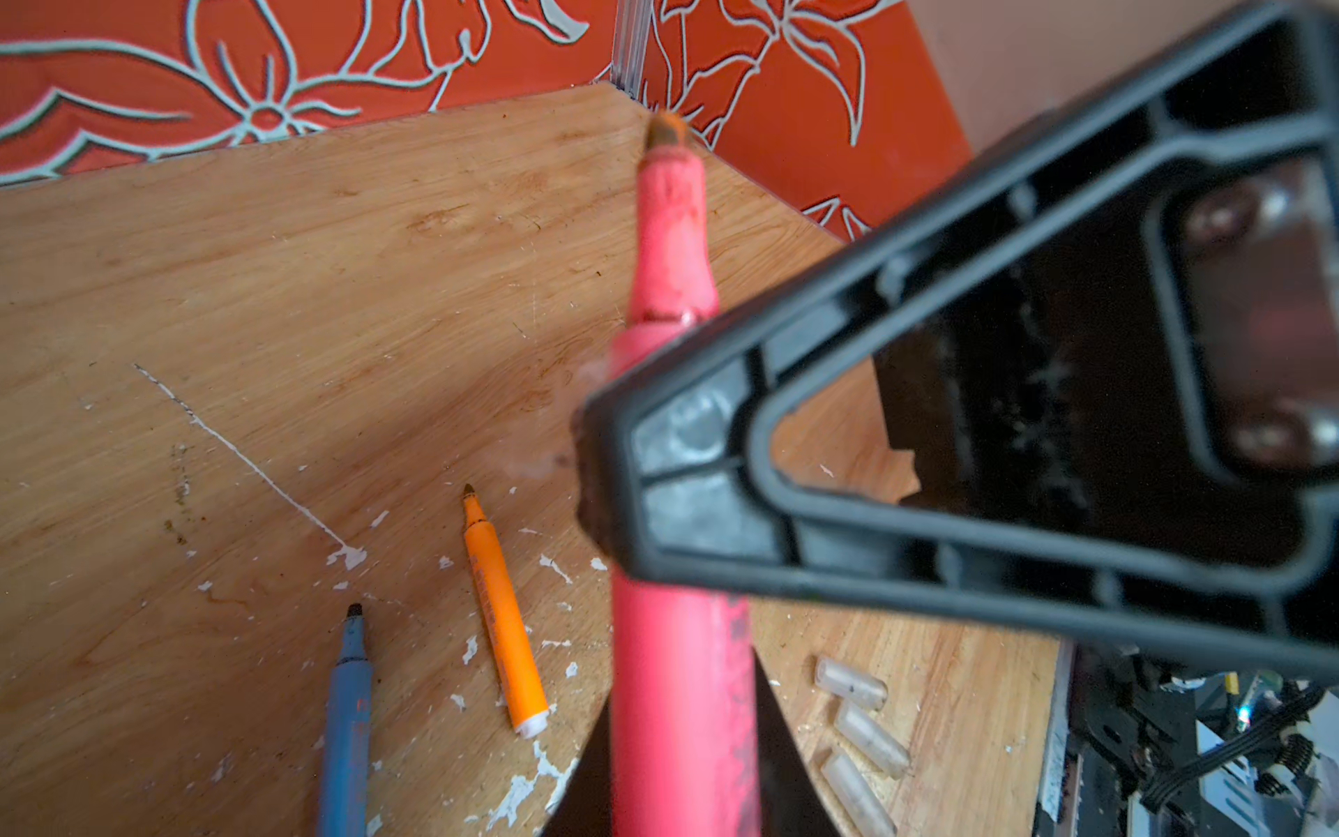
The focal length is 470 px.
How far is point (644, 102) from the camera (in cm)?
73.0
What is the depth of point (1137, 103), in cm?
4.9
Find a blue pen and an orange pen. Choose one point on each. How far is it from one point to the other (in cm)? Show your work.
Blue pen: pixel (351, 681), depth ≈ 20.1 cm
Orange pen: pixel (527, 704), depth ≈ 21.2 cm
Difference across the image ≈ 7.4 cm
Depth difference = 21.2 − 20.1 = 1.1 cm
Distance = √(difference across the image² + depth difference²) = √(7.4² + 1.1²) = 7.5 cm
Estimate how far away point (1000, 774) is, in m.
0.26
